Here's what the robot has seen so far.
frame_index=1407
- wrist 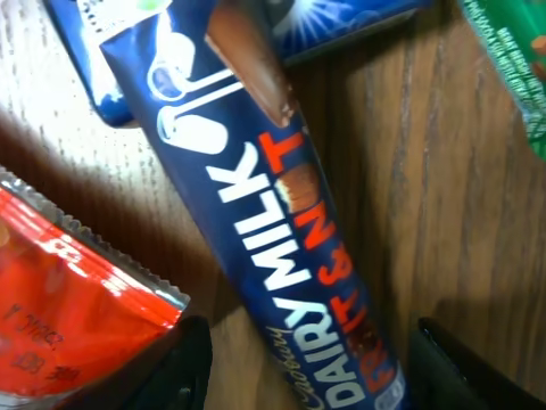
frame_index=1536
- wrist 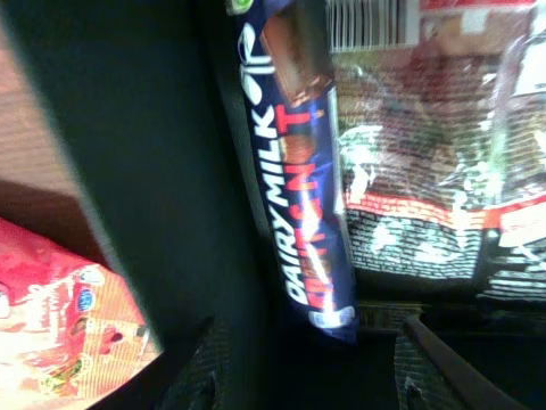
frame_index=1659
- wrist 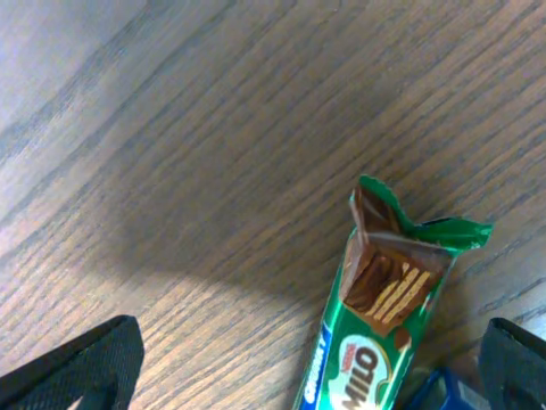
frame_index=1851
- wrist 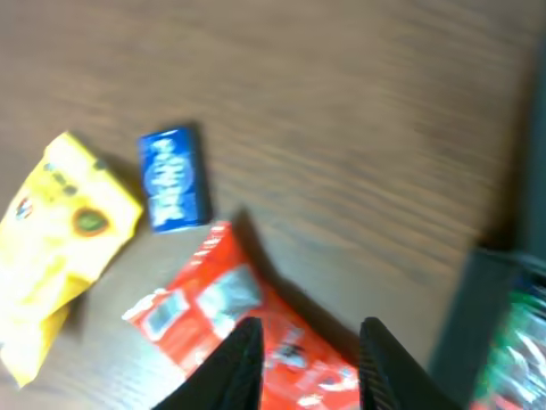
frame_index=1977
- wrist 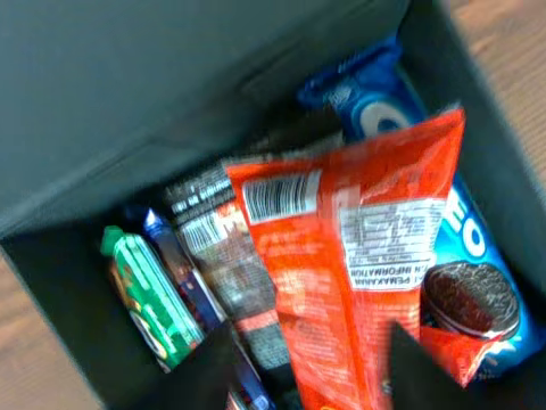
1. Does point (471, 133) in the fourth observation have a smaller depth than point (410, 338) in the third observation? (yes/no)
No
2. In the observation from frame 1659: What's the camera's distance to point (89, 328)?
15.3 cm
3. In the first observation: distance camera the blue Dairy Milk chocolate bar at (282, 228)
7.6 cm
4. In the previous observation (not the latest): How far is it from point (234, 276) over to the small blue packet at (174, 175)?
9.1 cm
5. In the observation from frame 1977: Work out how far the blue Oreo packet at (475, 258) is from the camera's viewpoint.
16.3 cm
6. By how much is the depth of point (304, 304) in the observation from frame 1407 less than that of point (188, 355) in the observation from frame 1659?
5.9 cm
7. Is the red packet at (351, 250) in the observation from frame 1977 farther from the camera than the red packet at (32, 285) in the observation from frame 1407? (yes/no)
Yes
